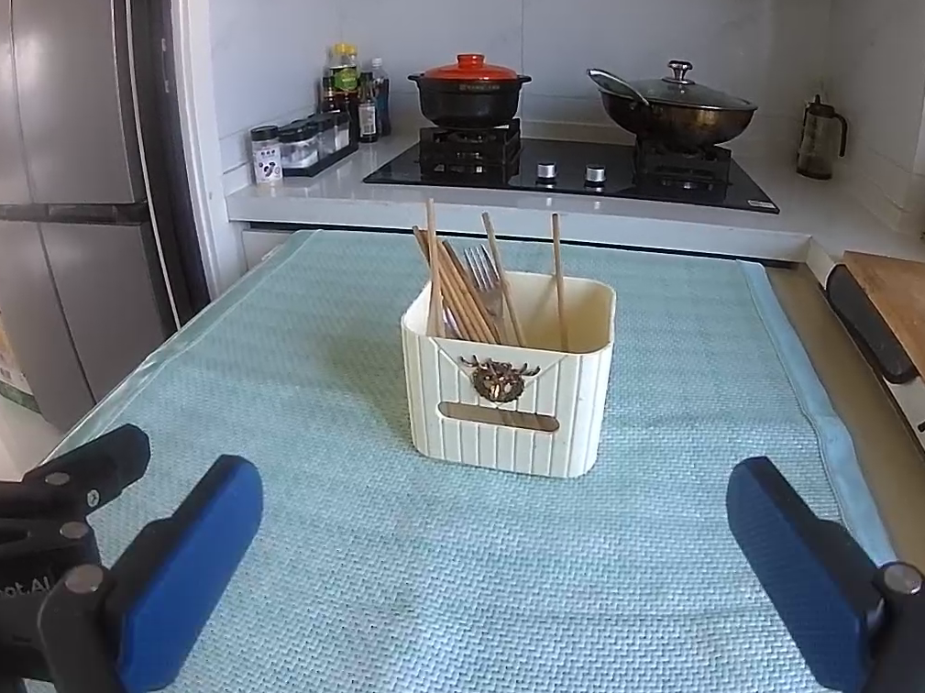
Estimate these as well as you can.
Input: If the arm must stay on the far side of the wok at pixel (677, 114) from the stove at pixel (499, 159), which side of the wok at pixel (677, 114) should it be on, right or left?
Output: right
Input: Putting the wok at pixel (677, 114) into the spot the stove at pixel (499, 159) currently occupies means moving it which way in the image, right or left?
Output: left
